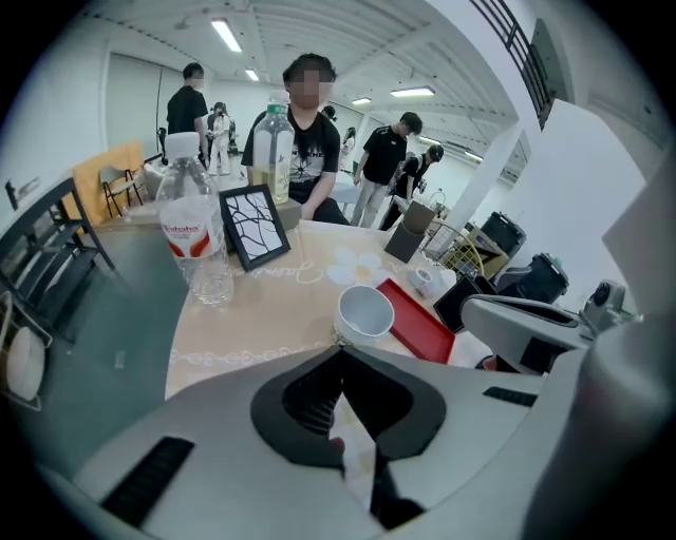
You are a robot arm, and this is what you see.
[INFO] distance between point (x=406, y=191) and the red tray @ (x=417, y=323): 2.32 meters.
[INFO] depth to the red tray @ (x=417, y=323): 0.30 meters.
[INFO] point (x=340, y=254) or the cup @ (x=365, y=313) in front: The cup @ (x=365, y=313).
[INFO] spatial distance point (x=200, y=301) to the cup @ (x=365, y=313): 0.26 meters.
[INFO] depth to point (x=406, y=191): 2.08 meters.
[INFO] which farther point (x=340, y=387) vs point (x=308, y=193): Point (x=308, y=193).
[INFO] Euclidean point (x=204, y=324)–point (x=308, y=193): 0.76 meters.
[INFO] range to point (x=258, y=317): 0.22 meters.
